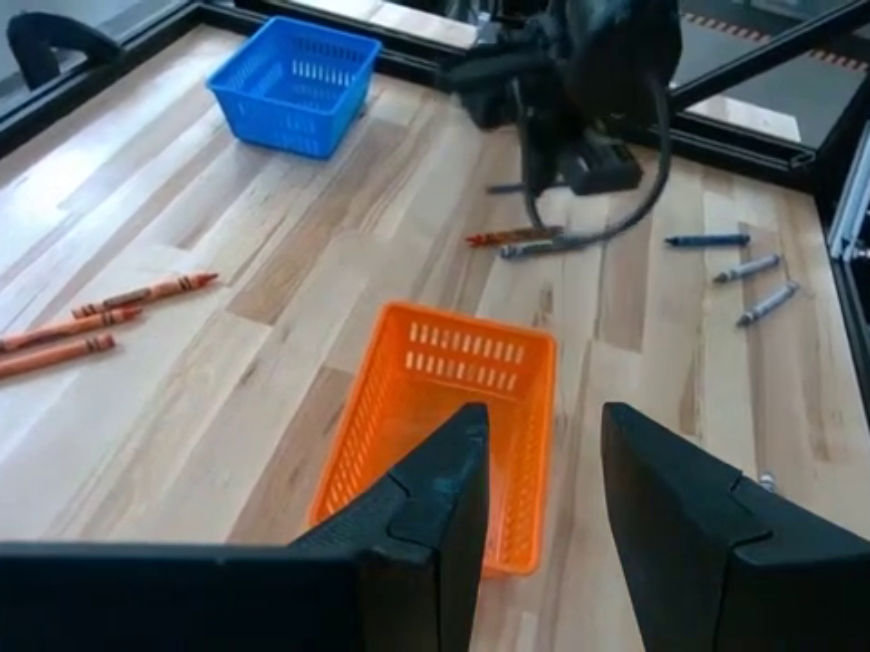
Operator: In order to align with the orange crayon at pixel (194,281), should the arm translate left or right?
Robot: It's left for the orange crayon at pixel (194,281).
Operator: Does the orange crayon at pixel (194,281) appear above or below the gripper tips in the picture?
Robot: In the picture, the orange crayon at pixel (194,281) is above the gripper tips.
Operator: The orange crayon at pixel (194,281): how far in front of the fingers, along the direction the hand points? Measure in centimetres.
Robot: 31.0 centimetres or so.
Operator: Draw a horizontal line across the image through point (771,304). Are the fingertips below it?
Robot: Yes.
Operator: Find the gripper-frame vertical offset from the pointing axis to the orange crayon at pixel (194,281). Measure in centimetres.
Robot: Move 5.5 centimetres down.
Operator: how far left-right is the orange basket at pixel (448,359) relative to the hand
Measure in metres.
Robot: I'd say 0.045 metres to the left.
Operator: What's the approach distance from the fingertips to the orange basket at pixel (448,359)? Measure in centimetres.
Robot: About 26.7 centimetres, forward only.
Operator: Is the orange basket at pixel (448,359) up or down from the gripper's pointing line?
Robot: Shift down.
